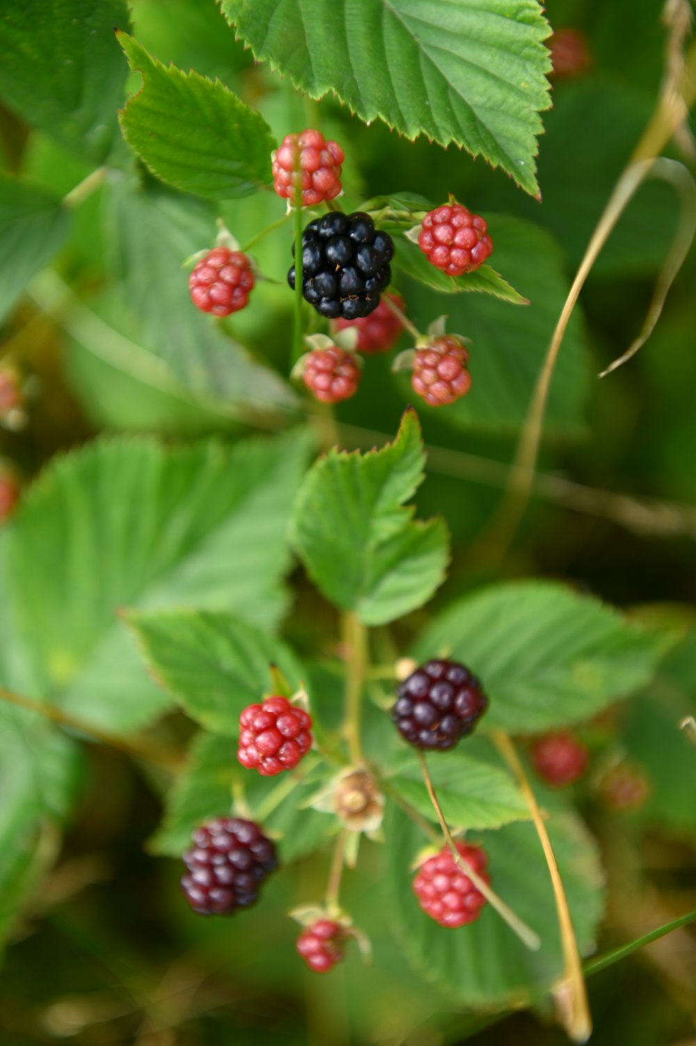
How far is the green leaf at (542,653) beyond the unripe red blackberry at (226,865) as seen from the camera?
a: 1.8 centimetres b: 3.8 centimetres c: 7.7 centimetres d: 15.7 centimetres
=> b: 3.8 centimetres
Which is the more faraway one, the spot at pixel (684,471) or the ripe black blackberry at (344,265)?
a: the spot at pixel (684,471) b: the ripe black blackberry at (344,265)
=> a: the spot at pixel (684,471)
Let me know the depth of the red berry cluster at (273,736).
a: 5.2 centimetres b: 10.3 centimetres c: 40.8 centimetres d: 20.5 centimetres
=> d: 20.5 centimetres
i need the depth for the spot at pixel (241,531)
a: 13.8 centimetres b: 28.9 centimetres c: 60.8 centimetres d: 127.7 centimetres
=> b: 28.9 centimetres
